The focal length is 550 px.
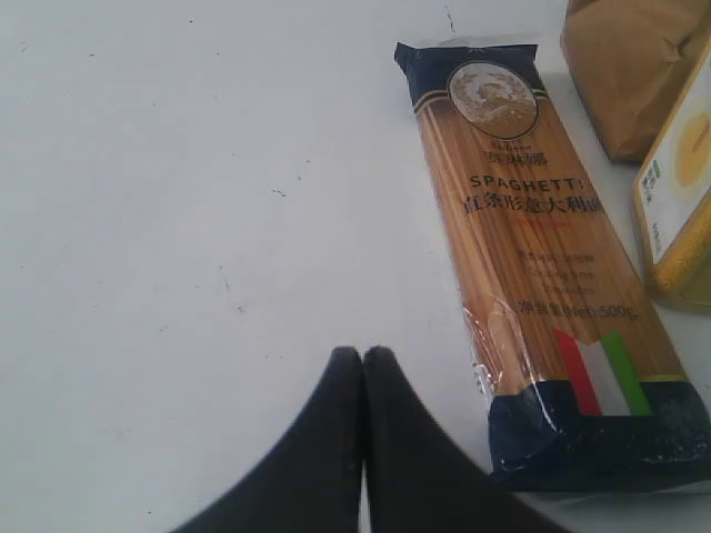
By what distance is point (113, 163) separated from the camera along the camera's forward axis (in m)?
0.34

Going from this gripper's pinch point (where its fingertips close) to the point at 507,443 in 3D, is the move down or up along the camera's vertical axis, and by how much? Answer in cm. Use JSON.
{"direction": "down", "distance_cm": 2.6}

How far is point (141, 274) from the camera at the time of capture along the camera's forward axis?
0.28m

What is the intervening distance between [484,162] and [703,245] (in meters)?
0.10

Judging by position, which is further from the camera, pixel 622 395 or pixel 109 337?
pixel 109 337

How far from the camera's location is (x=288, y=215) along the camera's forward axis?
0.31 m

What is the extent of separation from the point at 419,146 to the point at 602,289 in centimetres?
17.5

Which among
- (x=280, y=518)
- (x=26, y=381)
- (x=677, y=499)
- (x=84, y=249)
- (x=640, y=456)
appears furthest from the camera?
(x=84, y=249)

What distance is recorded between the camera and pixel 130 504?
211 millimetres

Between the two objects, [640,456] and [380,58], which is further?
[380,58]

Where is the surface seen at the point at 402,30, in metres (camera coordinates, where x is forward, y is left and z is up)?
(0.447, -0.040, 0.172)

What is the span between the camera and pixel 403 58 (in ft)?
1.28

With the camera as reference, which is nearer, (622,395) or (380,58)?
(622,395)

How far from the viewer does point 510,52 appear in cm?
35.4

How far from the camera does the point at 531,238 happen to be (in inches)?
8.91

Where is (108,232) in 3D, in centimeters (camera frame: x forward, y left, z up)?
(30.2, 13.4, 0.5)

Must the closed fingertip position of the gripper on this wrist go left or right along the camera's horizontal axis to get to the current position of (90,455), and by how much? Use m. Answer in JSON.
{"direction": "left", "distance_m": 0.108}

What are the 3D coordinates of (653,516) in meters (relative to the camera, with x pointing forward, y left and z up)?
(0.202, -0.110, -0.101)

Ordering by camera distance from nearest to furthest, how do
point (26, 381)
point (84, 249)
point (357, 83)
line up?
point (26, 381) → point (84, 249) → point (357, 83)

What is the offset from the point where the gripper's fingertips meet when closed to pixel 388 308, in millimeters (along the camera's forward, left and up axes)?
(148, -16, -1)

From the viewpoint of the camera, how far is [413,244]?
0.968 ft

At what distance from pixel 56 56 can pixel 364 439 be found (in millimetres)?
436

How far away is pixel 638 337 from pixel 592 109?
203mm

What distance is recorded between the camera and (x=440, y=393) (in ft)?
0.78

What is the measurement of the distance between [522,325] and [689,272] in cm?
9.6

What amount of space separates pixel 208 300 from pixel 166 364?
0.04 meters

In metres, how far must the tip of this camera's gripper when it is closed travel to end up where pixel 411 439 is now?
0.04
